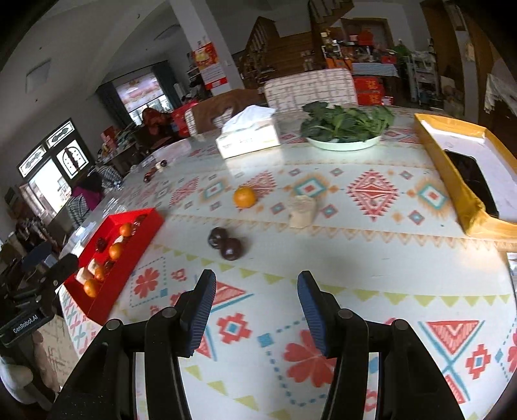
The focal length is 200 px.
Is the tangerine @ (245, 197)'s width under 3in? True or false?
true
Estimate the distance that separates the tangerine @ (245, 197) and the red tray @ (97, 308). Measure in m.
0.29m or so.
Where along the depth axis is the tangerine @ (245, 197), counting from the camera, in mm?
About 278mm.
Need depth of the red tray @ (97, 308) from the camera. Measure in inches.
Looks like 8in.
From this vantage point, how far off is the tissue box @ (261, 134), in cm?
About 40cm from the camera.
